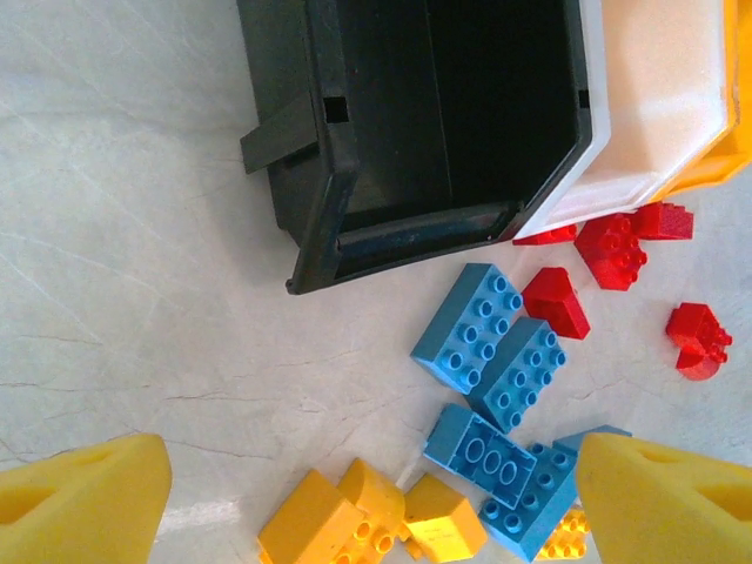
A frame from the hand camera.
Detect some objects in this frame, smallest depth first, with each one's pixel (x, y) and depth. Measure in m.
1. yellow toy brick: [315, 521], 0.190 m
2. yellow toy brick: [382, 504], 0.217 m
3. yellow toy brick: [441, 525], 0.225 m
4. black plastic bin: [390, 133], 0.226 m
5. blue toy brick: [467, 329], 0.230 m
6. blue toy brick: [463, 443], 0.239 m
7. white plastic bin: [666, 65], 0.257 m
8. blue toy brick: [525, 361], 0.260 m
9. blue toy brick: [550, 492], 0.265 m
10. red toy brick: [551, 296], 0.267 m
11. red toy brick: [564, 234], 0.268 m
12. yellow toy brick: [568, 541], 0.293 m
13. red toy brick: [609, 246], 0.296 m
14. red toy brick: [657, 220], 0.306 m
15. red toy brick: [693, 328], 0.362 m

